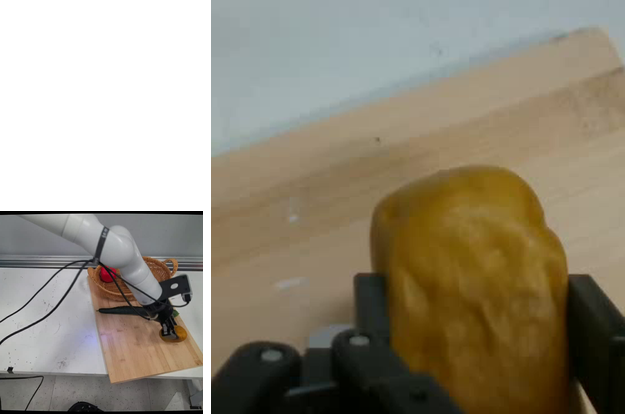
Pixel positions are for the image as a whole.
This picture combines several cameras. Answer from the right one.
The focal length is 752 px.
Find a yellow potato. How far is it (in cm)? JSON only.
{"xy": [474, 291], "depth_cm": 16.4}
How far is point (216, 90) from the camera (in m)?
0.32
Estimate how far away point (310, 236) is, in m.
0.29
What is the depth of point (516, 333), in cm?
16.0
